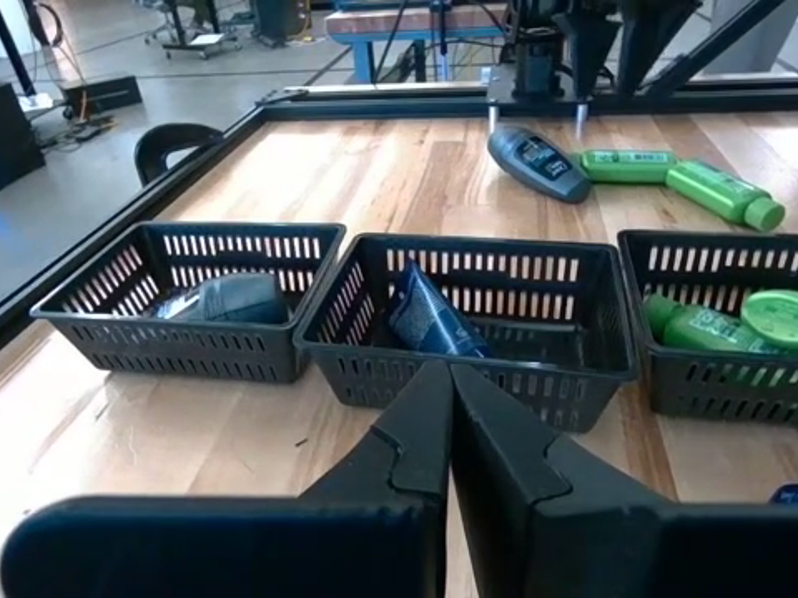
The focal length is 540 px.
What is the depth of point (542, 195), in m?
0.50
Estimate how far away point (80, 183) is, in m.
3.33
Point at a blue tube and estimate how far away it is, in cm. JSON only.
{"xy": [433, 326], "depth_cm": 30.2}
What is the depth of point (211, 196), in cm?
55.6
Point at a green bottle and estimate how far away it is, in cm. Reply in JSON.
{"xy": [742, 205], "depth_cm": 41.6}
